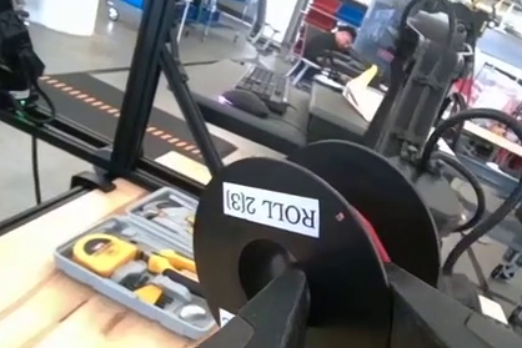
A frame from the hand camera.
### As pictured, is the round black plastic spool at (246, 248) to the right or the left of the gripper fingers?
Left.

### Looking at the image, are the gripper's fingertips to the left or to the right of the white label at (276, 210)?
Right.

